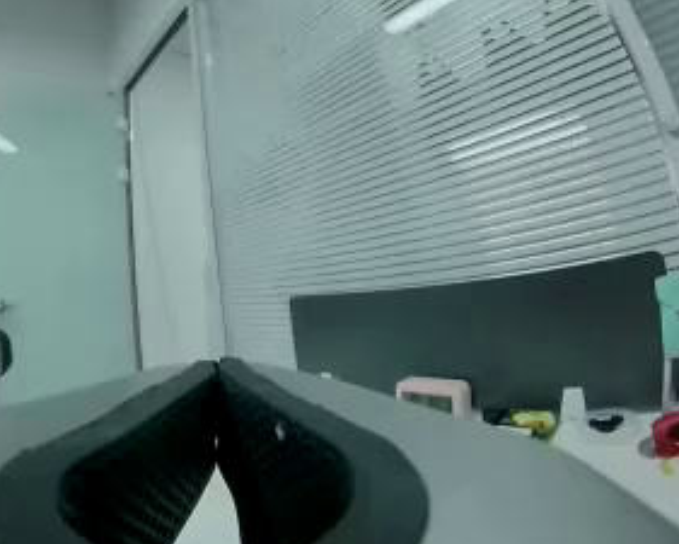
> i need the depth for the point at x=482, y=385
~0.70 m
> i need the depth for the point at x=100, y=158
~1.70 m
> i need the depth for the point at x=402, y=35
~0.75 m
> i need the depth for the point at x=407, y=141
~0.80 m
> i need the depth for the point at x=105, y=136
~1.71 m
